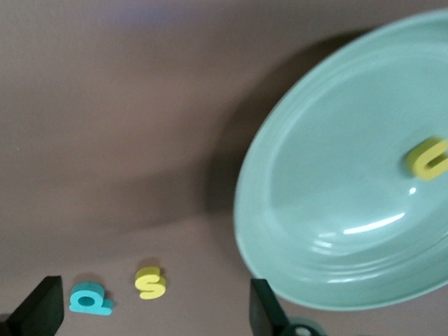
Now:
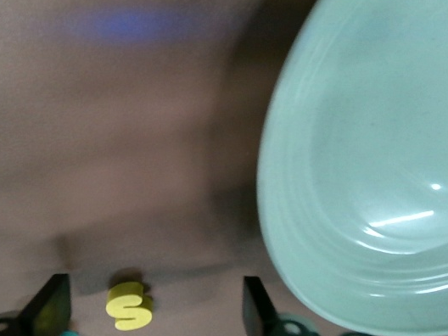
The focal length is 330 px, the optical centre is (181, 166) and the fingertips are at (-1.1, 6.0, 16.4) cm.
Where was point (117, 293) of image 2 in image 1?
[143, 273]
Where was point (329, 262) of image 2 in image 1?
[283, 259]
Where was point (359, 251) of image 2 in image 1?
[304, 252]
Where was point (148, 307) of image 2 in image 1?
[163, 284]
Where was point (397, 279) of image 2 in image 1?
[331, 272]
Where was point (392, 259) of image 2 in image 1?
[329, 258]
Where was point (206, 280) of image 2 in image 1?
[203, 267]
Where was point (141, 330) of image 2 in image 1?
[157, 299]
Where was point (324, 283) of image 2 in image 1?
[279, 272]
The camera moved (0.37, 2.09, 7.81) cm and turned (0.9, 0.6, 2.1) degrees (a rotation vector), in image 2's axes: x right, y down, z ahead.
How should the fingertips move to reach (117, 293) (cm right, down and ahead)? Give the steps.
Match in image 1: (143, 273)
Lens distortion: small
With the camera's turn undone = (143, 273) rotated by (-0.9, -0.6, -2.1) degrees = (143, 280)
Parallax in x = 143 − 117 = 26 px
Pixels from centre = 143 − 181 = -38 px
Depth = (focal length × move right − pixels from centre × move ahead) ÷ parallax = (330 × 0.37 − (-38) × 7.81) ÷ 26 = (122.1 − (-296.78)) ÷ 26 = 418.88 ÷ 26 = 16.1 cm
Right of the camera = (x − centre x) × depth ÷ focal length = (117 − 181) × 16.1 ÷ 330 = -3.1 cm
Down from the camera = (y − centre y) × depth ÷ focal length = (293 − 166) × 16.1 ÷ 330 = 6.2 cm
Offset = (right, down, depth) − fingertips = (-3.1, 6.2, 16.1) − (-1.1, 6.0, 16.4) = (-2.0, 0.2, -0.3) cm
Would closing now pinch that exact spot? maybe
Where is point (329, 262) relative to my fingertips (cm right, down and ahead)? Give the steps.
Match in image 1: (283, 259)
Lens distortion: small
With the camera's turn undone = (283, 259) rotated by (-0.9, -0.6, -2.1) degrees = (283, 261)
Parallax in x = 283 − 329 = -46 px
Pixels from centre = 283 − 181 = 102 px
Depth = (focal length × move right − pixels from centre × move ahead) ÷ parallax = (330 × 0.37 − 102 × 7.81) ÷ (-46) = (122.1 − 796.62) ÷ (-46) = -674.52 ÷ (-46) = 14.7 cm
Right of the camera = (x − centre x) × depth ÷ focal length = (329 − 181) × 14.7 ÷ 330 = 6.6 cm
Down from the camera = (y − centre y) × depth ÷ focal length = (262 − 166) × 14.7 ÷ 330 = 4.3 cm
Offset = (right, down, depth) − fingertips = (6.6, 4.3, 14.7) − (-1.1, 6.0, 16.4) = (7.7, -1.7, -1.7) cm
Would closing now pinch that exact spot? no
